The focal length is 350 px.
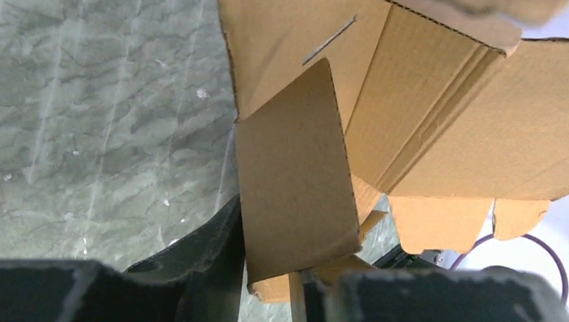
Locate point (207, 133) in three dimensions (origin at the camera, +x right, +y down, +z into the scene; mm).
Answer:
(-48, -17, 221)

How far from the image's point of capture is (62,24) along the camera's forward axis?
156 millimetres

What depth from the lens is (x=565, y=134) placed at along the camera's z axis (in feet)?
0.605

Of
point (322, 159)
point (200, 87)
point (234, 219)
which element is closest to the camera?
point (322, 159)

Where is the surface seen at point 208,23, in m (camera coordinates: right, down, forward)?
(-0.044, -0.080, 0.204)

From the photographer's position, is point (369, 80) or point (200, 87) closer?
point (369, 80)

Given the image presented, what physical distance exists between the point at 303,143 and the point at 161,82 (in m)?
0.127

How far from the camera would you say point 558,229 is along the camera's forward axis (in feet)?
1.872

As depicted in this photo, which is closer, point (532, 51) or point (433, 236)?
point (532, 51)

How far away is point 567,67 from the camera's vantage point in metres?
0.137

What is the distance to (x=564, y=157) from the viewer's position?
8.20 inches

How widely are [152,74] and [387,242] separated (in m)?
0.336

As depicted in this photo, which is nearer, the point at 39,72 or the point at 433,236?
the point at 39,72

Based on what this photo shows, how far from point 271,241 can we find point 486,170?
0.188 metres

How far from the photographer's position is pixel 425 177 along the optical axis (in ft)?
0.793

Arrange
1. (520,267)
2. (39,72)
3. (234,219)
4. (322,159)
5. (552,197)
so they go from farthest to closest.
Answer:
(520,267), (552,197), (39,72), (234,219), (322,159)

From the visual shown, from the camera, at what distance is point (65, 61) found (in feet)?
0.526

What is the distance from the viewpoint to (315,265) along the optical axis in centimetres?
7.8

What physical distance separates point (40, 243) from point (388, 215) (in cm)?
34.0

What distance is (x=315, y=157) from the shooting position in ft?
0.304

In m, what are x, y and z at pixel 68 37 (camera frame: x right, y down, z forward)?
(-0.099, -0.057, 0.159)

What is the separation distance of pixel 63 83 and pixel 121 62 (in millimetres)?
29

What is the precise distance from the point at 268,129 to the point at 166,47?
11.5cm
